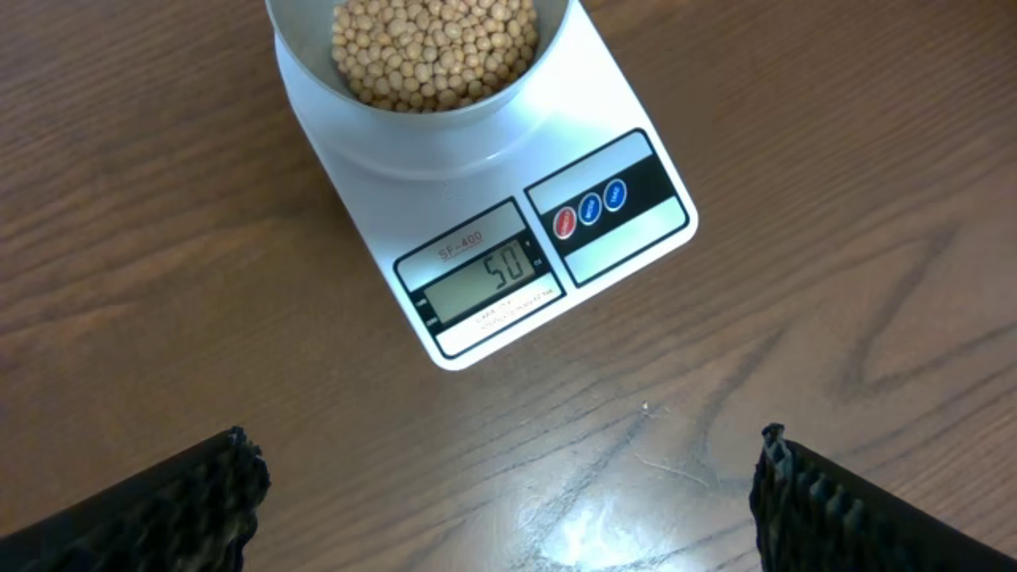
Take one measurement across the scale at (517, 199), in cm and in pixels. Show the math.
Real size ~ 14.9 cm
Opposite edges: (342, 197), (607, 53)
Apparent size = sqrt((607 - 342)**2 + (197 - 53)**2) = 302 px
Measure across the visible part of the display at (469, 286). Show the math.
Real size ~ 5.1 cm
Opposite edges: (433, 306), (525, 256)
Apparent size = sqrt((525 - 433)**2 + (306 - 256)**2) = 105 px
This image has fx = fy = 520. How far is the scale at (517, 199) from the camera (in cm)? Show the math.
Depth = focal length * real size / apparent size = 520 * 14.9 / 302 = 25.7 cm
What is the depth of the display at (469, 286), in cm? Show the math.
Depth = focal length * real size / apparent size = 520 * 5.1 / 105 = 25.3 cm
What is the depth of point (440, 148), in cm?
22.9
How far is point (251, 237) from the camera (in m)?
0.267
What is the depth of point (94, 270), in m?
0.263
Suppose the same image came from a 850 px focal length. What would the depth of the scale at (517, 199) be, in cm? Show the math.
Depth = focal length * real size / apparent size = 850 * 14.9 / 302 = 41.9 cm
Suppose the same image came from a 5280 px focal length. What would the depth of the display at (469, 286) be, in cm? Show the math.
Depth = focal length * real size / apparent size = 5280 * 5.1 / 105 = 256.5 cm
